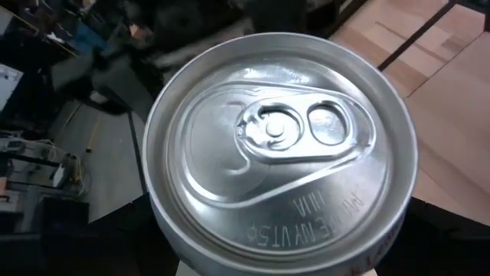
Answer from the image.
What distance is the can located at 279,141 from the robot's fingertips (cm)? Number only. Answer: 4.9
